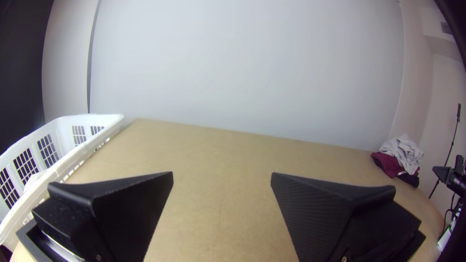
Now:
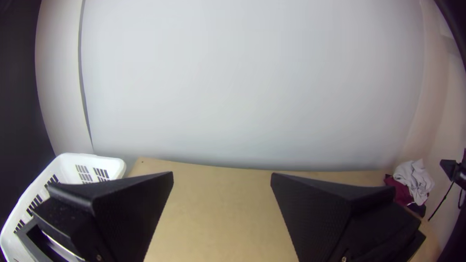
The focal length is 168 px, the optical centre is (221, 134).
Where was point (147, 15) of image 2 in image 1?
out of view
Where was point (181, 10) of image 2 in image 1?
out of view
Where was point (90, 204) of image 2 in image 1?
on the gripper
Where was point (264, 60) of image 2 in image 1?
[254, 40]
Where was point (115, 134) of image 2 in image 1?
[114, 104]
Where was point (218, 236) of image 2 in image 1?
[212, 169]
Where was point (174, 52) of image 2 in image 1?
[179, 30]
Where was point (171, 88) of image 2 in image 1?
[173, 60]
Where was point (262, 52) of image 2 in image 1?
[253, 34]
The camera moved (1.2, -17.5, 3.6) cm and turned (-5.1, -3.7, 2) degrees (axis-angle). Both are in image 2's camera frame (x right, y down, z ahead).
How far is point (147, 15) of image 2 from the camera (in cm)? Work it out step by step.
Same point in image 1: out of view, so can't triangulate
Depth by eye ≈ 42.2 cm
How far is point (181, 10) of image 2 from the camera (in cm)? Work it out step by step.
Same point in image 1: out of view, so can't triangulate
Depth by eye ≈ 41.8 cm
